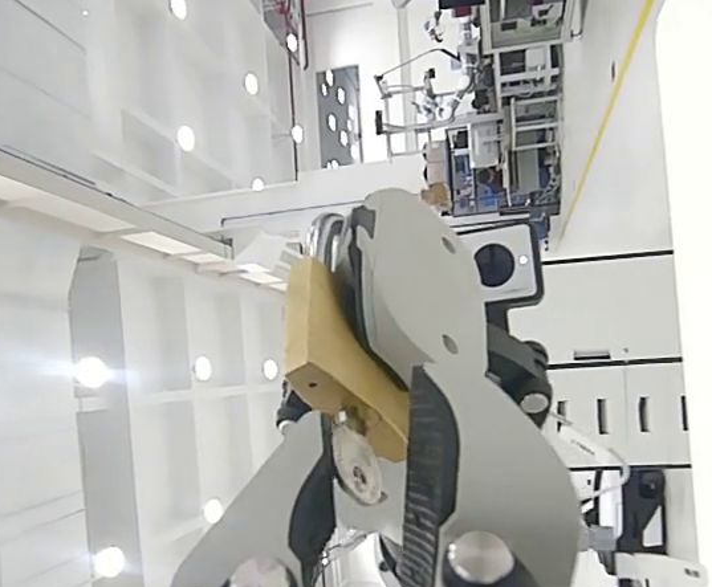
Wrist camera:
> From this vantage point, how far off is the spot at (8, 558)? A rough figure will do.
Roughly 3.6 m from the viewpoint.
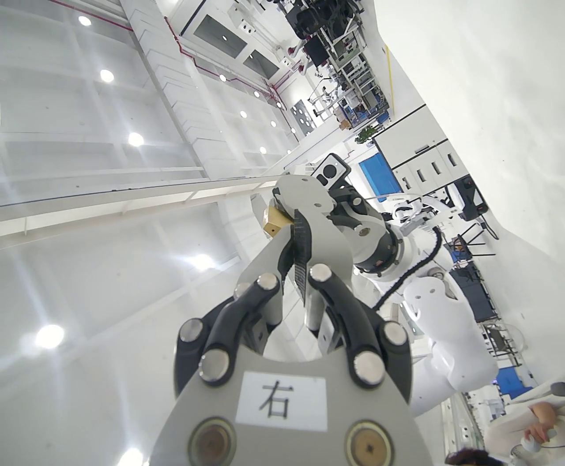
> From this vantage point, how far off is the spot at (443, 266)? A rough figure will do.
Roughly 0.4 m from the viewpoint.
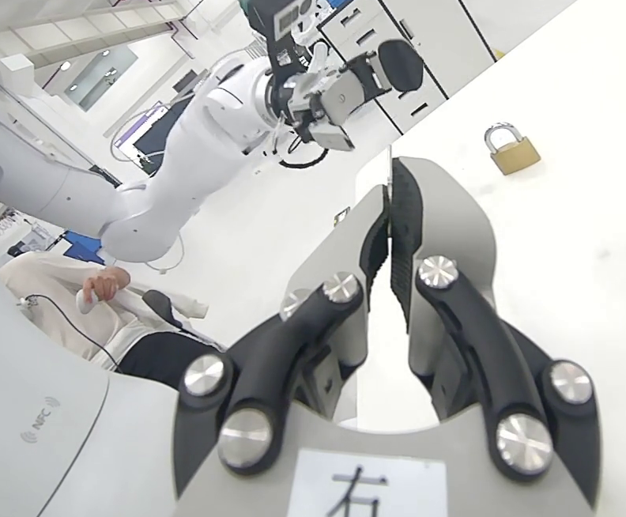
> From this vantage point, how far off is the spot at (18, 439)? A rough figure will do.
Roughly 0.3 m from the viewpoint.
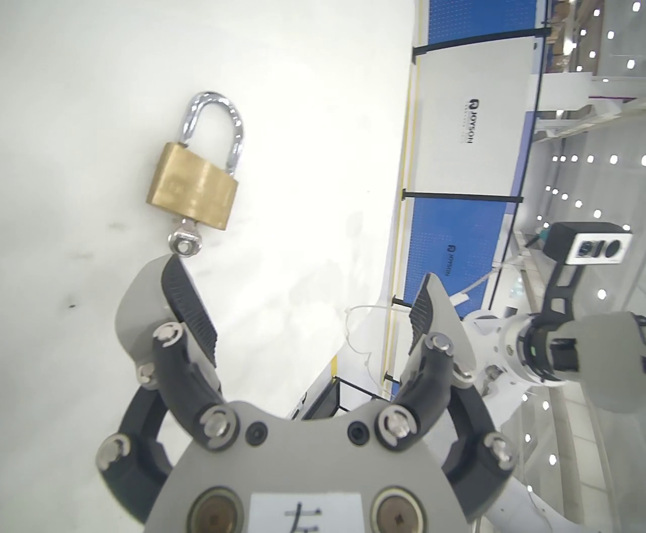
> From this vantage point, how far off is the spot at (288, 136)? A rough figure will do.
Roughly 0.2 m from the viewpoint.
